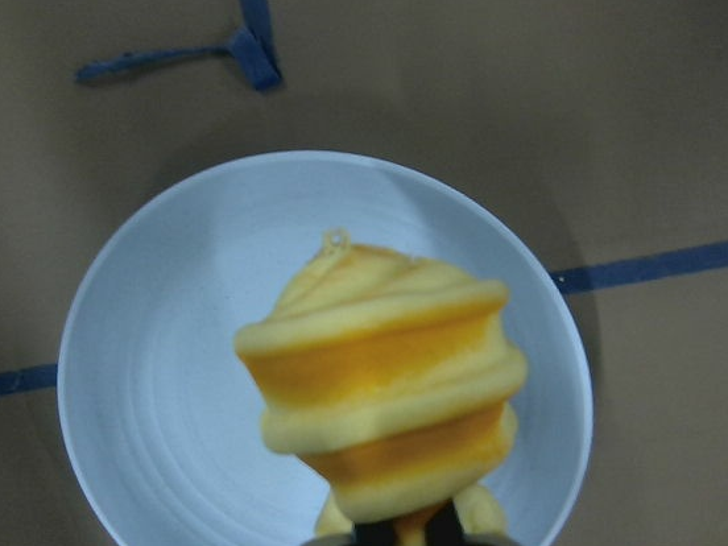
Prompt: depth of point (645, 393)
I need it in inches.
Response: 9.6

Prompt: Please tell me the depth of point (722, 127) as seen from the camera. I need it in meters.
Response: 0.221

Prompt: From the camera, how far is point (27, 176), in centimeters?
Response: 23.7

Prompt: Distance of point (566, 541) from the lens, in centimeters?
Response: 26.1

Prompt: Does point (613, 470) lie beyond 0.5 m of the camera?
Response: No.

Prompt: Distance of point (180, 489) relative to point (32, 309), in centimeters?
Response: 9.6

